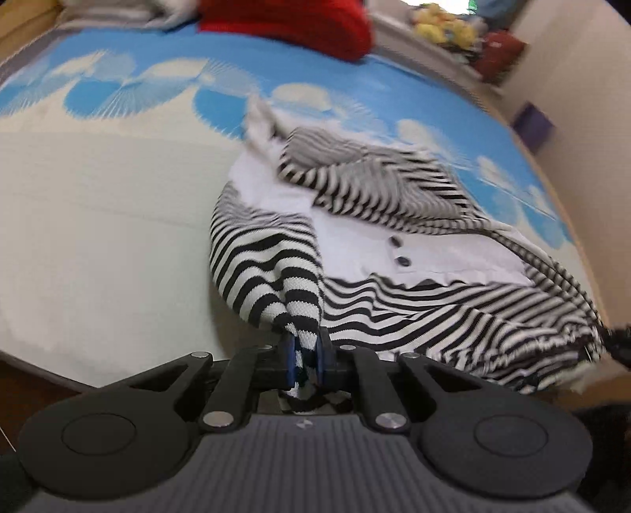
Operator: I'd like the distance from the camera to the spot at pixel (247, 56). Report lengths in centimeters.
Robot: 62.7 centimeters
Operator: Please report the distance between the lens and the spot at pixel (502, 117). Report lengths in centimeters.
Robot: 114.4 centimeters
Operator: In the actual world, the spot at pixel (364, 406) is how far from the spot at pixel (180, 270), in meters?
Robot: 0.284 meters
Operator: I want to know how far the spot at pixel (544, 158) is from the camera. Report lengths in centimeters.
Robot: 120.2 centimeters
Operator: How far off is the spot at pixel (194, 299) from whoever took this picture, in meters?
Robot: 0.291 meters
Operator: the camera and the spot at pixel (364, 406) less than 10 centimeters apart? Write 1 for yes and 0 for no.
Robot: 1
